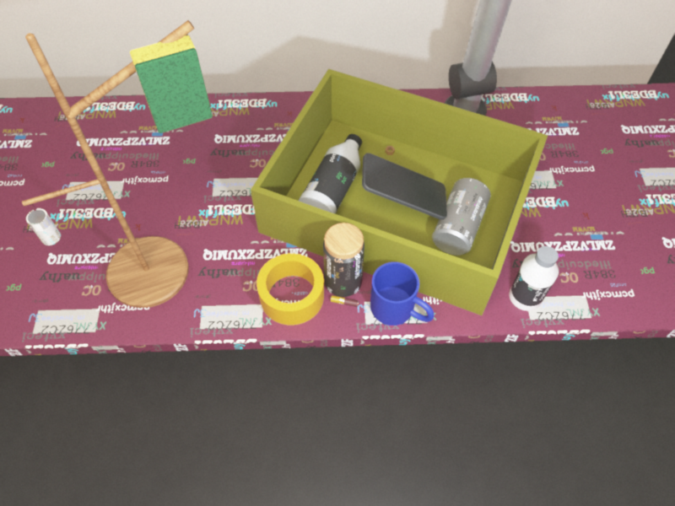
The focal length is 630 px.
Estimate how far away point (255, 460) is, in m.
1.72
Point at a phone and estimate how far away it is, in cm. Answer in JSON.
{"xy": [403, 186], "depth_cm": 101.3}
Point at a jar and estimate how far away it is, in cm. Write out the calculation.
Pixel: (343, 259)
Edges: (324, 259), (363, 259)
Apparent span = 363 − 324 = 39 px
Real span ≈ 5.8 cm
Distance = focal length × real span ÷ apparent span = 630 × 5.8 ÷ 39 = 93.7 cm
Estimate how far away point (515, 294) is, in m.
1.00
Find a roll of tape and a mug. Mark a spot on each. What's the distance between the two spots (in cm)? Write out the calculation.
Roll of tape: at (288, 269), depth ≈ 102.7 cm
Mug: at (396, 288), depth ≈ 102.8 cm
Offset across the image ≈ 17.9 cm
Depth offset = 102.8 − 102.7 = 0.1 cm
Total distance = √(offset across the image² + depth offset²) = √(17.9² + 0.1²) = 17.9 cm
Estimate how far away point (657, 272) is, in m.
1.05
